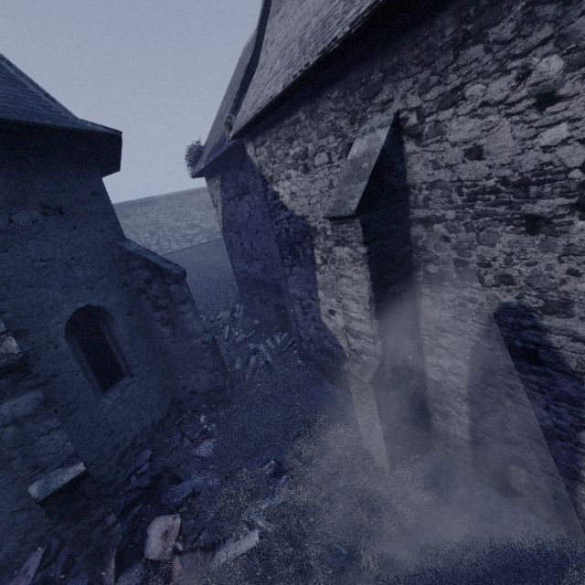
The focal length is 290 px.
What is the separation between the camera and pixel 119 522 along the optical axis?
502 centimetres

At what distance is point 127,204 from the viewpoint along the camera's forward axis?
33.0 meters

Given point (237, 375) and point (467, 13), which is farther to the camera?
point (237, 375)

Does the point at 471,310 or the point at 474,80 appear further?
the point at 471,310

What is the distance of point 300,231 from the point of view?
689cm

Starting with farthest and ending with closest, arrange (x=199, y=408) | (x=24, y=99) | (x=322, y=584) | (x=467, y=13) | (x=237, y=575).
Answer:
(x=199, y=408) → (x=24, y=99) → (x=237, y=575) → (x=322, y=584) → (x=467, y=13)

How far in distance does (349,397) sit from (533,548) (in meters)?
4.25

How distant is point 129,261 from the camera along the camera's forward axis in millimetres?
6625

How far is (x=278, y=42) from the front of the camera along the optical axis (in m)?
6.42

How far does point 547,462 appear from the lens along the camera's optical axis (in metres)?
3.86

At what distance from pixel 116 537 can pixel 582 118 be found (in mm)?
7813

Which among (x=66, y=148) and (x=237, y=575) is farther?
(x=66, y=148)

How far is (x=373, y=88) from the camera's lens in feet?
13.3

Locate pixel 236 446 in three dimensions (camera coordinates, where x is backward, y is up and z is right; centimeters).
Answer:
(-650, -342, -125)

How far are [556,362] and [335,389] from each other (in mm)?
5342

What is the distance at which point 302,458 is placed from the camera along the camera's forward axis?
232 inches

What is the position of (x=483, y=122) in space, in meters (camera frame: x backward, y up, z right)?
(-3.14, 1.82, 2.05)

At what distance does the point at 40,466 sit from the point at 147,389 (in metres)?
2.90

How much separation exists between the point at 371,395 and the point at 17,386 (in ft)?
16.4

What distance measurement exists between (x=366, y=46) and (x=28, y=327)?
6.78 m

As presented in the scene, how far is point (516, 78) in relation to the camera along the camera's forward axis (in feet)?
9.17

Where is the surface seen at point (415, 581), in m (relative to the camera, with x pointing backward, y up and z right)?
(-3.68, -3.64, 1.55)

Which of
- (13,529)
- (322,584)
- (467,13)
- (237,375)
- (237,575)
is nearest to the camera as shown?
(467,13)
